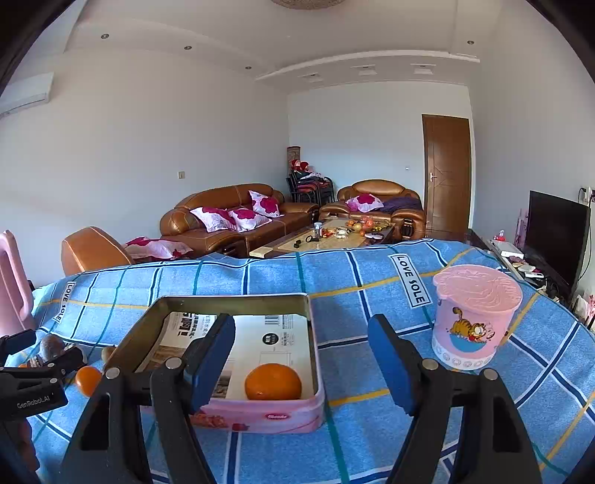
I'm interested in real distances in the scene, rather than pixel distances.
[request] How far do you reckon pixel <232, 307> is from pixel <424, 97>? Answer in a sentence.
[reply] The estimated distance from pixel <424, 97> to pixel <232, 307> is 4596 millimetres.
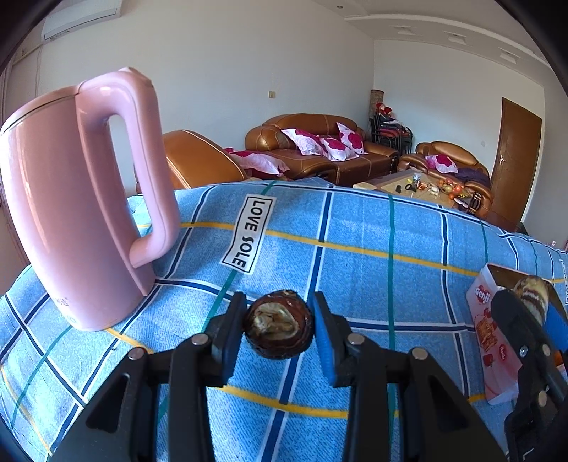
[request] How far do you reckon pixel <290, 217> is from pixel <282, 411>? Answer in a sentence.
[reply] The estimated distance from pixel <282, 411> to pixel <290, 217> is 188 millimetres.
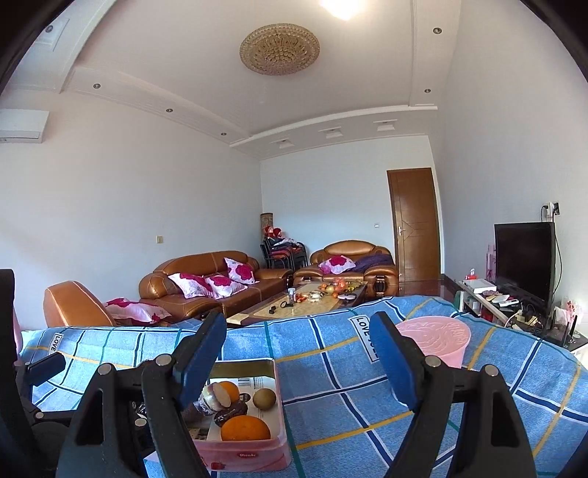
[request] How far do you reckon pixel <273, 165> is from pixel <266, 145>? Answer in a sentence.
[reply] The estimated distance from pixel <266, 145> to pixel <273, 165> is 677 millimetres.
